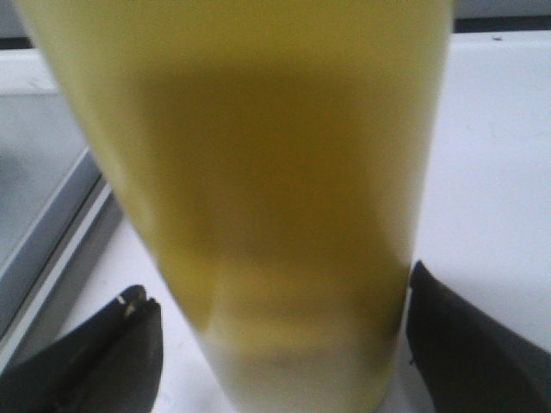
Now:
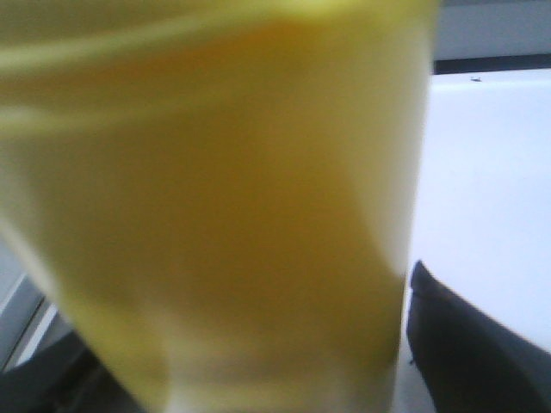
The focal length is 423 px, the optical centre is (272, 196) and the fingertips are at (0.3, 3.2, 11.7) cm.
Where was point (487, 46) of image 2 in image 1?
[510, 4]
